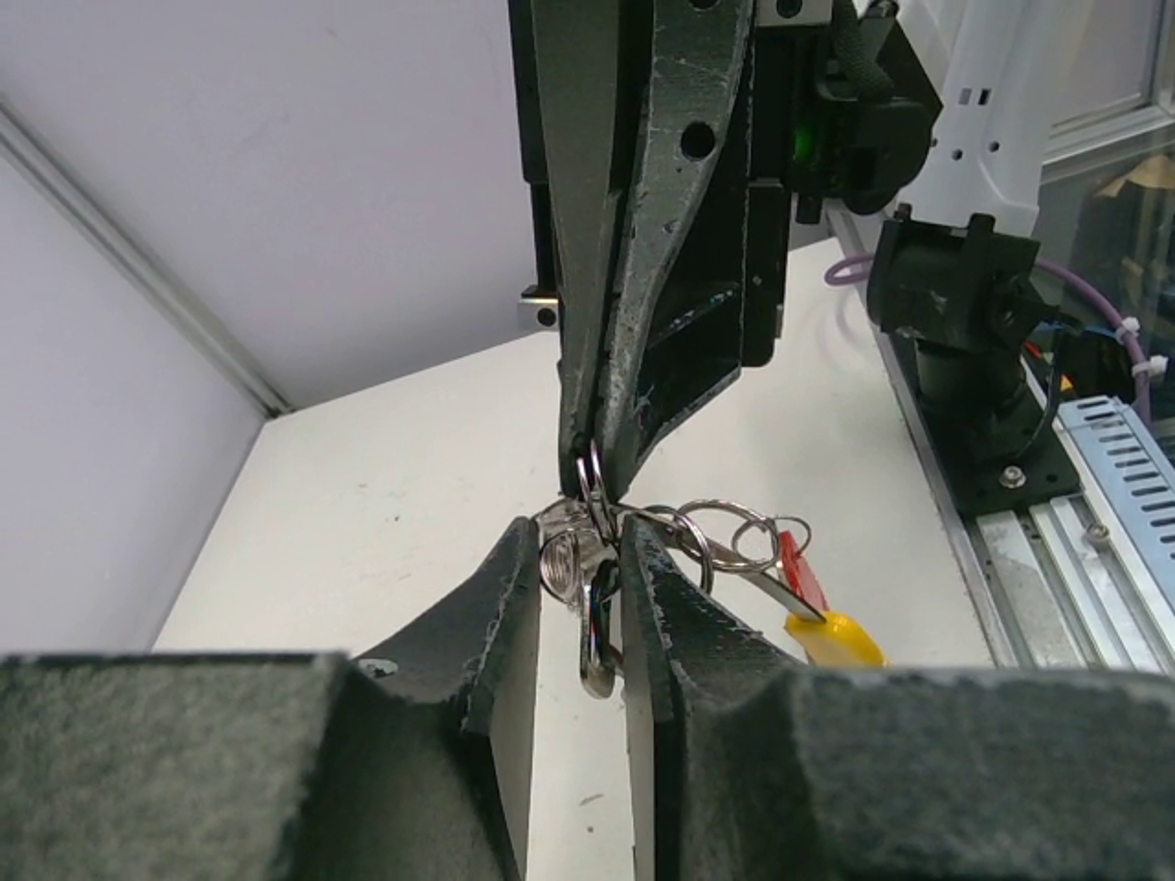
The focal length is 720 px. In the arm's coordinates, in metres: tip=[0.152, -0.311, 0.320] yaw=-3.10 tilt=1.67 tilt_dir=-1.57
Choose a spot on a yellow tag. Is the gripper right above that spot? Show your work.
Yellow tag: at (834, 641)
Where the gripper would land: (588, 534)
Gap right in the picture: about 0.040 m
Gap up in the picture: about -0.007 m
Picture right, in the arm's axes = (cos(yaw), sin(yaw)) = (cos(-3.10), sin(-3.10)) = (-0.999, -0.042)
Picture up, in the arm's axes = (-sin(yaw), cos(yaw)) = (0.042, -0.999)
Move = gap right * picture right + gap up * picture up = 0.040 * (-0.999, -0.042) + (-0.007) * (0.042, -0.999) = (-0.040, 0.005) m
Goal = tip + move = (0.152, -0.311) + (-0.040, 0.005) = (0.112, -0.306) m
Distance to move = sqrt((-0.040)^2 + 0.005^2) = 0.040 m
Lined up (within 0.02 m)? 0.040 >= 0.02, so no
